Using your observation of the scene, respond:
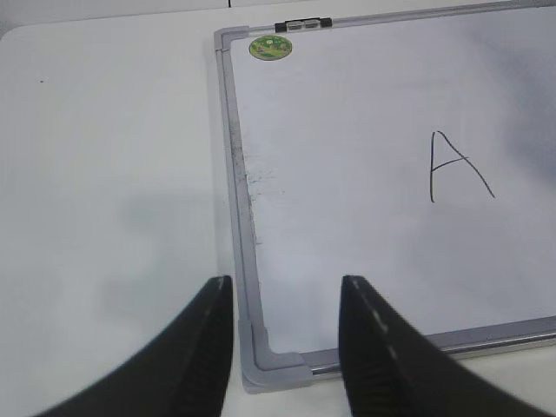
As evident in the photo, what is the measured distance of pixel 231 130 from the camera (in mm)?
457

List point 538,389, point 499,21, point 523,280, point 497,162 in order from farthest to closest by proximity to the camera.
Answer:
1. point 499,21
2. point 497,162
3. point 523,280
4. point 538,389

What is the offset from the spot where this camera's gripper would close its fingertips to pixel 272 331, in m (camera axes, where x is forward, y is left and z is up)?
(0.196, 0.007, -0.066)

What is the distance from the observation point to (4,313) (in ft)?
1.104

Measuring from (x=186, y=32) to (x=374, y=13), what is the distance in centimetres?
26.3

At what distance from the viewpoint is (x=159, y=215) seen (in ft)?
1.287

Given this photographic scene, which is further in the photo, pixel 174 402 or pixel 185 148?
pixel 185 148

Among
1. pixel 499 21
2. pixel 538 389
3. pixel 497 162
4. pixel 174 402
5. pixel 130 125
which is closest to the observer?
pixel 174 402

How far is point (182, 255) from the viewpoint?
364 millimetres

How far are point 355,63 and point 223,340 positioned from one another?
47.7 cm

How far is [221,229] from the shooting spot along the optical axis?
0.379 metres

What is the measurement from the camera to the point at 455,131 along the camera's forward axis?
1.454 feet

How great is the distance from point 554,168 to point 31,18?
68.9cm

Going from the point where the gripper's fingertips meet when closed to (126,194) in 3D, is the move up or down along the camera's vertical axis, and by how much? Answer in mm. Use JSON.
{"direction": "up", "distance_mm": 36}

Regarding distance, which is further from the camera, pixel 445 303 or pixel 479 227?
pixel 479 227

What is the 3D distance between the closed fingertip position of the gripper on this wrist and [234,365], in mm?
207

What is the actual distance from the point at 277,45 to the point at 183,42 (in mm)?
127

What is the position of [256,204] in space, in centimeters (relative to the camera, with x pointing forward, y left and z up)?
(39.2, 2.0, -0.9)

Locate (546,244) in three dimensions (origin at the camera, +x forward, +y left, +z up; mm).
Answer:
(355, -220, -41)

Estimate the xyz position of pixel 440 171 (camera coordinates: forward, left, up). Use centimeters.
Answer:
(41.0, -15.4, 2.2)

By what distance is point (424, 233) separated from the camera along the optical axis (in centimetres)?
36.6

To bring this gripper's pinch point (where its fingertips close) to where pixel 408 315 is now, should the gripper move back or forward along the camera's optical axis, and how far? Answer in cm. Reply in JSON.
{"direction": "forward", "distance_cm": 20.0}

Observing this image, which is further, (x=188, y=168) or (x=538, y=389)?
(x=188, y=168)

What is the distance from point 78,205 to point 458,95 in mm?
412

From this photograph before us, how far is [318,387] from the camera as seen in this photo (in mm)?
294

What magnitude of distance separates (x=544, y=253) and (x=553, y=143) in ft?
0.453

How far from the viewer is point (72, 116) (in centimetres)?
48.4
